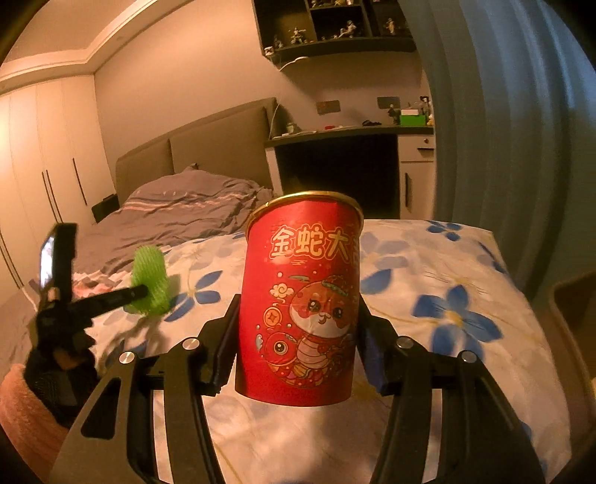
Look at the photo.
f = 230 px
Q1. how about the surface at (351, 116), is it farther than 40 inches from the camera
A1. yes

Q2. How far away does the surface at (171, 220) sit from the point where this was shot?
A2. 45.8 inches

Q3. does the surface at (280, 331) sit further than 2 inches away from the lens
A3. yes

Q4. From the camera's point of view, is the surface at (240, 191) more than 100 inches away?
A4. no

